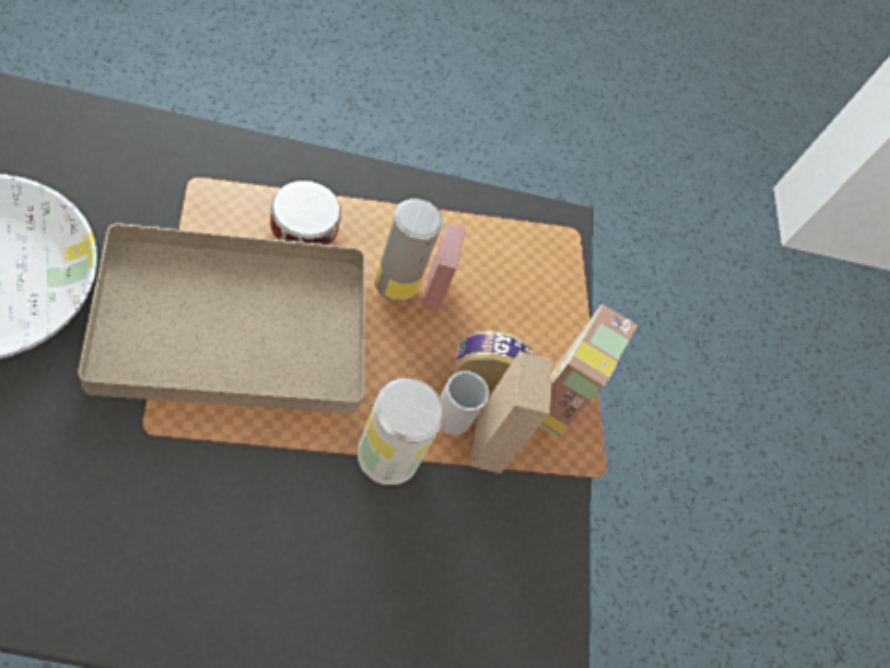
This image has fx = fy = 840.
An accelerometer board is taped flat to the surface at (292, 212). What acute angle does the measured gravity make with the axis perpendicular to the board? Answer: 0 deg.
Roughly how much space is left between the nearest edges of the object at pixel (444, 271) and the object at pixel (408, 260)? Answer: 9mm.
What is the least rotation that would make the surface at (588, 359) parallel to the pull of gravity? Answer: 90 deg.
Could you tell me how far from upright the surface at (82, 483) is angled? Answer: 90 deg.
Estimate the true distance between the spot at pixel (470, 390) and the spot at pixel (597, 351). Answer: 145mm.
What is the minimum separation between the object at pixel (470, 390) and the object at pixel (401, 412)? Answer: 35mm.
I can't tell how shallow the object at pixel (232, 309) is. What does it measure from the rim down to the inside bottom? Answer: 29mm.
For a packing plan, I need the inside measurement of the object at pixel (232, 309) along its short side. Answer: 197mm.
